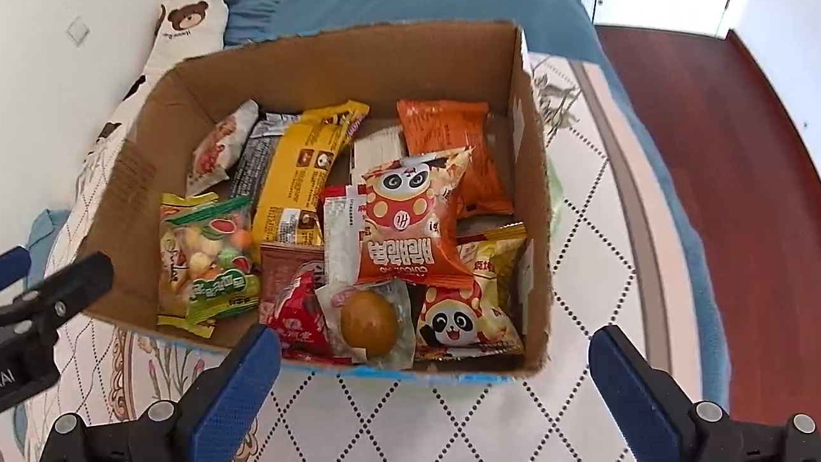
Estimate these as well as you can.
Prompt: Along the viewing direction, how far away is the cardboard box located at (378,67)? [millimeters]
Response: It's about 315 millimeters away.

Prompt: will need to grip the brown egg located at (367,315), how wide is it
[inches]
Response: roughly 1.7 inches

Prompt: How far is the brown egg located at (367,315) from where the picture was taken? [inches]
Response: The camera is 10.0 inches from the brown egg located at (367,315).

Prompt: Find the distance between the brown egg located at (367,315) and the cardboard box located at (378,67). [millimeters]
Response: Roughly 203 millimeters.

